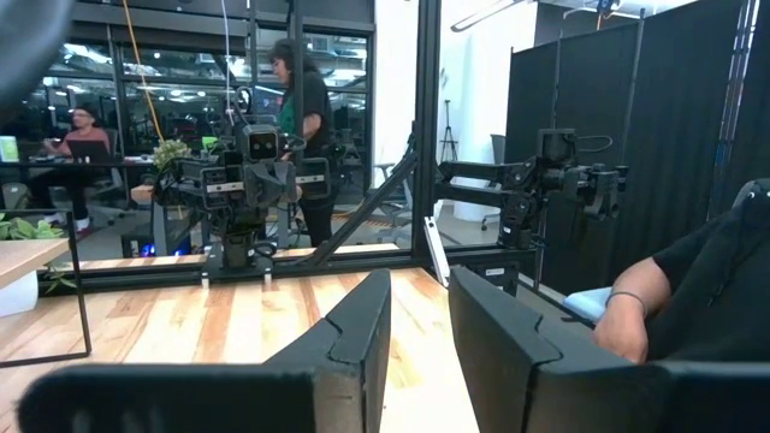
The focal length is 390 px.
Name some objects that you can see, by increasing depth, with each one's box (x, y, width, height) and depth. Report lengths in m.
black curtain: [606, 0, 135, 284]; 1.798 m
black curtain: [543, 25, 95, 268]; 2.168 m
black curtain: [505, 43, 52, 121]; 2.555 m
black laptop: [67, 141, 46, 23]; 3.296 m
office chair: [87, 129, 39, 96]; 3.361 m

